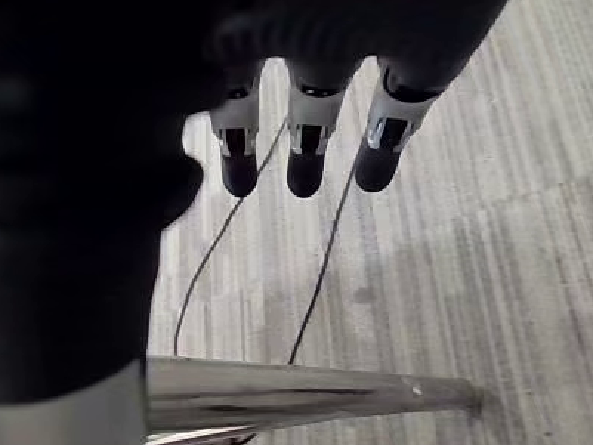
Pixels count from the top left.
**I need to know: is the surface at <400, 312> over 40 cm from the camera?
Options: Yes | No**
Yes

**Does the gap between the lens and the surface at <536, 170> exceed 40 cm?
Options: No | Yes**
Yes

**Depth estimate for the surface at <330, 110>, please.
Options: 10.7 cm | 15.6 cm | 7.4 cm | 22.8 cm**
15.6 cm

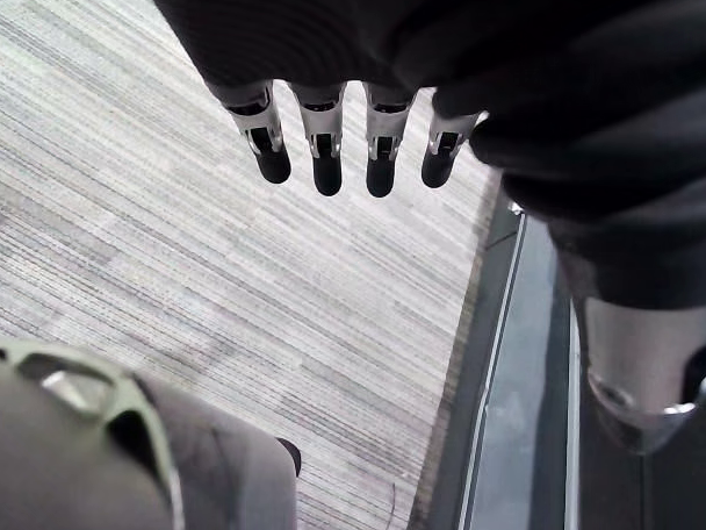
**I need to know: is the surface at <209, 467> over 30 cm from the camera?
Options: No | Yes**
No

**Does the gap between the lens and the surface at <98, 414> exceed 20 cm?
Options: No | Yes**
No

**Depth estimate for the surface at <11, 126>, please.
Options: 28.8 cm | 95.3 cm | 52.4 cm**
52.4 cm

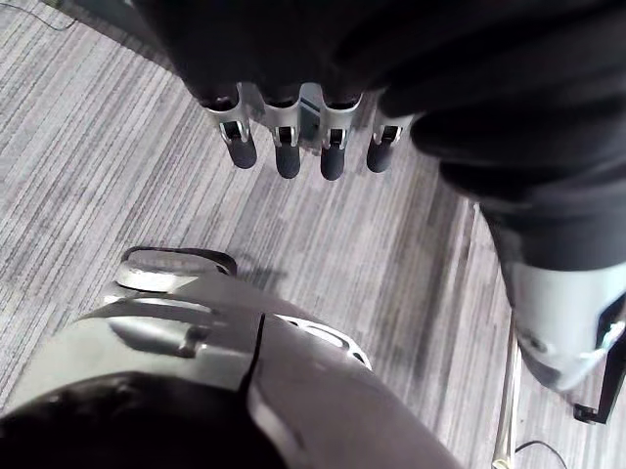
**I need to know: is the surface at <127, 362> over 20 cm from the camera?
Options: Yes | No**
No

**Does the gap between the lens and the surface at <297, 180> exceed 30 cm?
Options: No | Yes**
Yes

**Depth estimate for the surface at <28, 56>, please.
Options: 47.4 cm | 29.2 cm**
47.4 cm

